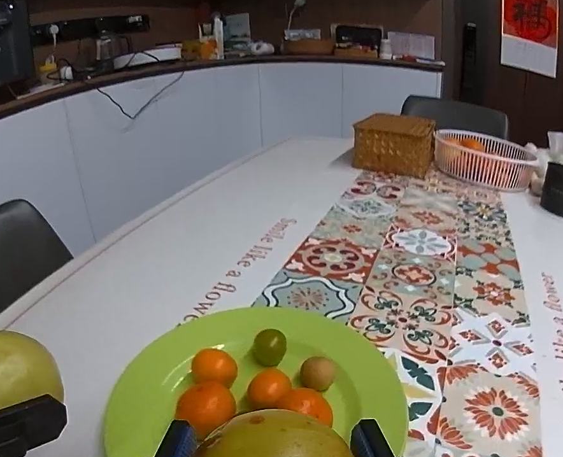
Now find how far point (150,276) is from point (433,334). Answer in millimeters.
about 324 millimeters
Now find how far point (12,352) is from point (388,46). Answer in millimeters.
about 2072 millimeters
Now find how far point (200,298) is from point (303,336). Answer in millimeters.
about 136 millimeters
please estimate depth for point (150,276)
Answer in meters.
about 0.453 meters
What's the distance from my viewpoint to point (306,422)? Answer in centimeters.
about 9.6 centimeters
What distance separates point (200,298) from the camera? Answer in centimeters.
about 40.6 centimeters
